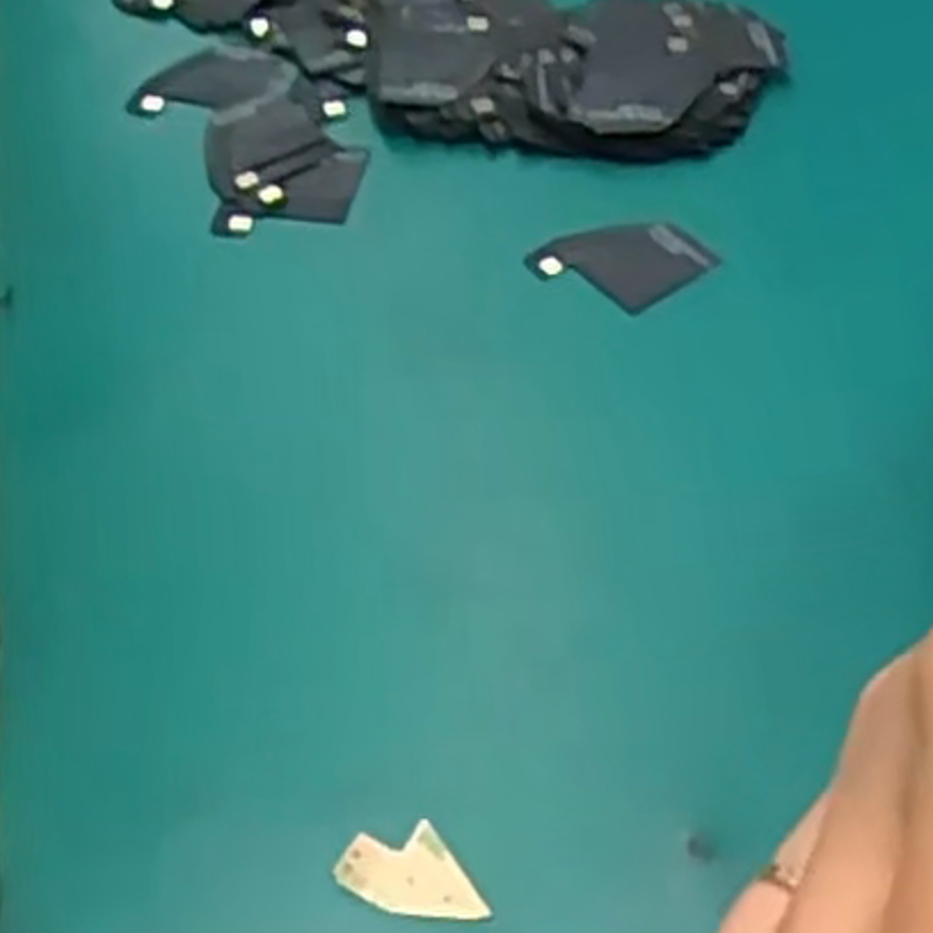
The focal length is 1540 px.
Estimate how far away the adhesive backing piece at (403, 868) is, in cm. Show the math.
Opposite edges: (332, 873), (475, 885)
Physical span ≈ 2.5 cm
Span in the image = √((475 - 332)² + (885 - 873)²) = 144 px
Distance from the camera = focal length × physical span / span in the image = 1540 × 2.5 / 144 = 26.7 cm
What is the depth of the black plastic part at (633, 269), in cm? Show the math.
Opposite edges: (541, 279), (711, 251)
Physical span ≈ 4.1 cm
Span in the image = √((711 - 541)² + (279 - 251)²) = 172 px
Distance from the camera = focal length × physical span / span in the image = 1540 × 4.1 / 172 = 36.7 cm
